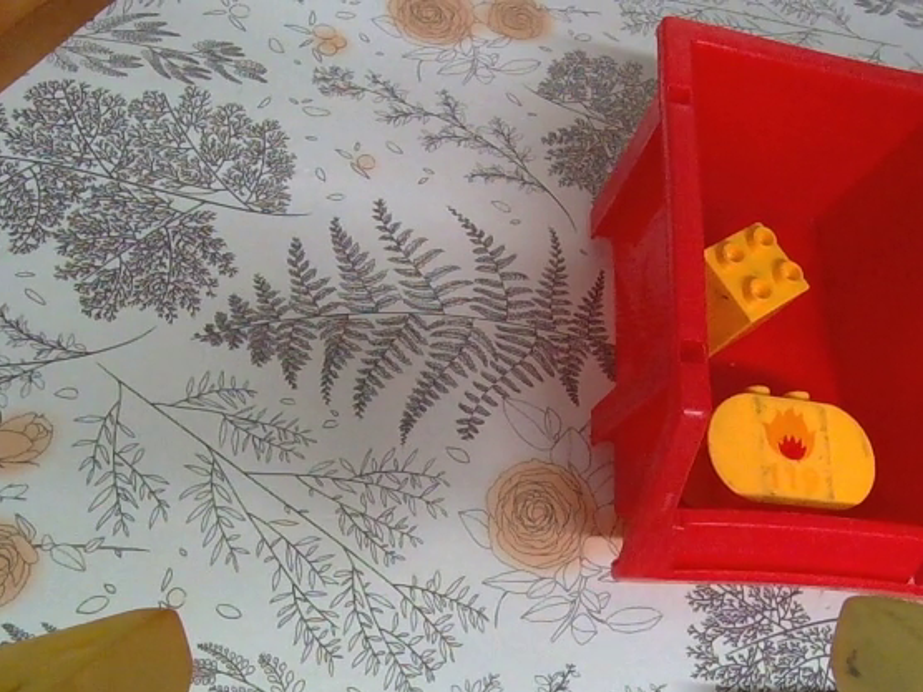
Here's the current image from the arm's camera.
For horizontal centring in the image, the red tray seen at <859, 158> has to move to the left.
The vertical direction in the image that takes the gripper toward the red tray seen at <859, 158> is up.
